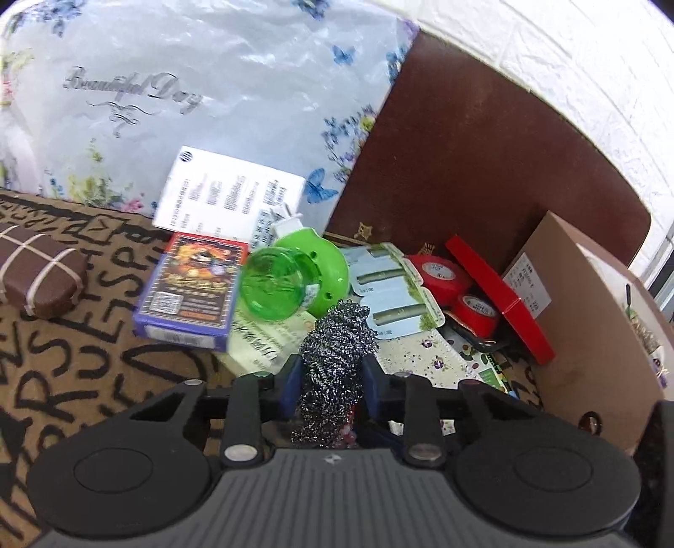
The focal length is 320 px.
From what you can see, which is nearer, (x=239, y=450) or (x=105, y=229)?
(x=239, y=450)

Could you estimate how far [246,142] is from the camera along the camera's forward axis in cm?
25.8

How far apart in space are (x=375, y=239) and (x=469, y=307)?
0.418 feet

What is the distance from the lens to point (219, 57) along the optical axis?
0.203 m

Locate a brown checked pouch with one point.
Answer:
[38, 274]

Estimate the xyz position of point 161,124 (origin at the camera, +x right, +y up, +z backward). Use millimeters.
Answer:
(-161, 153, -237)

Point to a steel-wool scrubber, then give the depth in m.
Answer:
(337,345), 0.140 m

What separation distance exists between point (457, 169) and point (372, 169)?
0.087 metres

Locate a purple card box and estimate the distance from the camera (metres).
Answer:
(189, 291), 0.182 metres

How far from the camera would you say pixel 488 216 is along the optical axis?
0.313 meters

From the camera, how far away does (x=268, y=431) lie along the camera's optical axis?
161 millimetres

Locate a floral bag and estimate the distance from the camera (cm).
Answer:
(189, 92), 22.1 cm

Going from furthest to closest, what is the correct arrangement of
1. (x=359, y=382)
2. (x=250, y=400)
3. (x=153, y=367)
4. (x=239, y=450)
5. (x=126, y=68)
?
(x=126, y=68), (x=153, y=367), (x=359, y=382), (x=250, y=400), (x=239, y=450)

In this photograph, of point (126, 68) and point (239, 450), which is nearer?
point (239, 450)

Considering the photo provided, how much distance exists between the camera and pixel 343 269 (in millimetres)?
227

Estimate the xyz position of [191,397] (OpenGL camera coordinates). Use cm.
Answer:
(-4.2, -3.3, -8.2)

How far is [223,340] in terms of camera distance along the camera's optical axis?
170 mm

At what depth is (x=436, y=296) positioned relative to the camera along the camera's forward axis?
0.270 meters

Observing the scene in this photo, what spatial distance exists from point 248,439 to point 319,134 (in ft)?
0.841

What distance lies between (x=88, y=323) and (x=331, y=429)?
0.178 meters

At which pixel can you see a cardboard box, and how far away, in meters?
(589, 320), 0.209 meters

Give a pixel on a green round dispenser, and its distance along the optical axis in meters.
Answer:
(295, 278), 0.182 meters

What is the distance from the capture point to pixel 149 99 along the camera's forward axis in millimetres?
219
